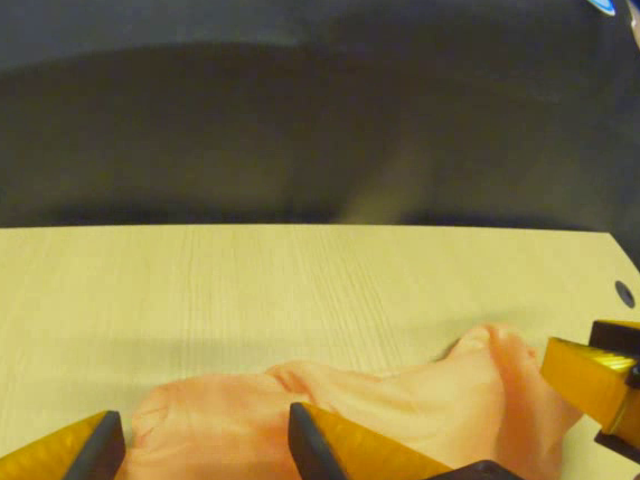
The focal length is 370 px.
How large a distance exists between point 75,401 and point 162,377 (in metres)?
0.070

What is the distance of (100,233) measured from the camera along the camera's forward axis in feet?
1.068

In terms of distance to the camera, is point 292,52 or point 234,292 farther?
point 234,292

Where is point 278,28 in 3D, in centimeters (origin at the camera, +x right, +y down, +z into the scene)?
(-1.7, -18.6, 23.5)

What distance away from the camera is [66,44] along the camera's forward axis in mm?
186

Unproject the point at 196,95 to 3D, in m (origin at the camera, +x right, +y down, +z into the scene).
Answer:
(-0.090, -0.133, 0.253)

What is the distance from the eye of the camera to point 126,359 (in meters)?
0.228

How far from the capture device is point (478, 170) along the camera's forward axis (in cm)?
37.9

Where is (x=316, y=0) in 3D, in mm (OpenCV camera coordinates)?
(17, -211, 225)

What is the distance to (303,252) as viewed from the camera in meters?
0.370

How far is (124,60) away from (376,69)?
20.7 centimetres

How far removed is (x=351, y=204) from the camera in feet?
1.220

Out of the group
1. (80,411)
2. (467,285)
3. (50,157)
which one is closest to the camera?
(80,411)

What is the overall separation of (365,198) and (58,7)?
1.135 ft

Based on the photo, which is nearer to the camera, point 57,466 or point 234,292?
point 57,466

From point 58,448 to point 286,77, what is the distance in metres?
0.306

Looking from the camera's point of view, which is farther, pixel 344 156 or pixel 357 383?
pixel 344 156

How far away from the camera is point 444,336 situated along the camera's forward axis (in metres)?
0.315

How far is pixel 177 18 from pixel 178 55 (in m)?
0.035

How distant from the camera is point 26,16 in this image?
0.505ft

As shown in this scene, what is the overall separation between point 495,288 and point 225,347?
312 mm

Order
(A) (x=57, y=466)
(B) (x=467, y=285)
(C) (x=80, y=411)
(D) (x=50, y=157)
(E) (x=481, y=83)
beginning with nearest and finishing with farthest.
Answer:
(A) (x=57, y=466) < (C) (x=80, y=411) < (D) (x=50, y=157) < (E) (x=481, y=83) < (B) (x=467, y=285)

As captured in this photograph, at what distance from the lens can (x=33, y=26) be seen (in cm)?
16.3
